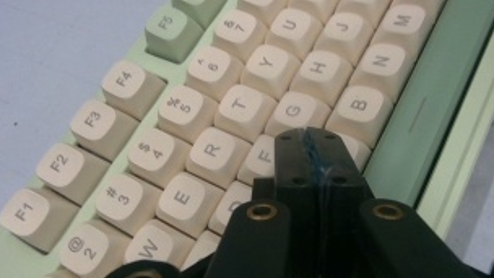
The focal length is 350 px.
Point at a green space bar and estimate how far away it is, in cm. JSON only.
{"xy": [411, 139], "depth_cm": 10.6}
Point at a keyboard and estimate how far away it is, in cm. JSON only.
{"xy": [377, 64], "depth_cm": 11.8}
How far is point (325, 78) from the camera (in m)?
0.120
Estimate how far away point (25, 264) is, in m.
0.120
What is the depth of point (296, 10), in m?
0.134
